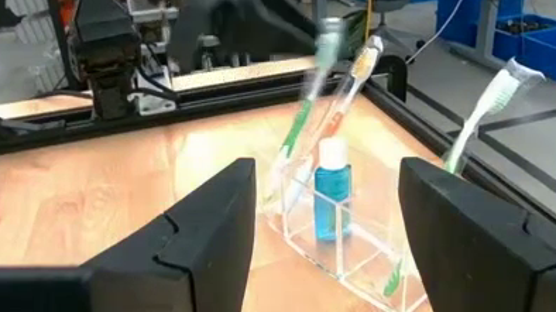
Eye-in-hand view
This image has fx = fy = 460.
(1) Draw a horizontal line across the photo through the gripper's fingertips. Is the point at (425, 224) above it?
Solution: no
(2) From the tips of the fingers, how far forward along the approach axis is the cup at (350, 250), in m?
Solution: 0.233
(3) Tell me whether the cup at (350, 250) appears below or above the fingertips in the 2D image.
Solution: below
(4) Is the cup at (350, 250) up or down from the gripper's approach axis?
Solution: down
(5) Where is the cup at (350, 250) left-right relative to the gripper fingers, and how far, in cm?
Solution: 4.9 right
